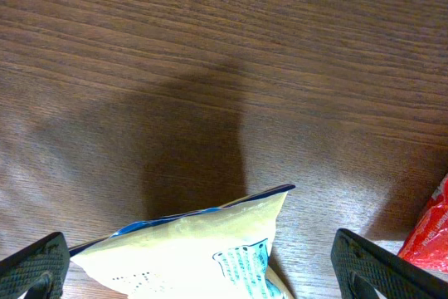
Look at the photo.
**Question:** what in-plane offset gets the end effector aligned with the red bag at [435, 247] in the wrist cam view
(A) left 16.0 centimetres and up 6.9 centimetres
(B) right 16.0 centimetres and up 6.9 centimetres
(C) right 16.0 centimetres and down 6.9 centimetres
(D) left 16.0 centimetres and down 6.9 centimetres
**Answer:** C

**Question:** What's the approach-axis offset to the red bag at [435, 247] from the fingertips?
(A) 1.5 centimetres
(B) 3.9 centimetres
(C) 6.5 centimetres
(D) 2.4 centimetres
**Answer:** C

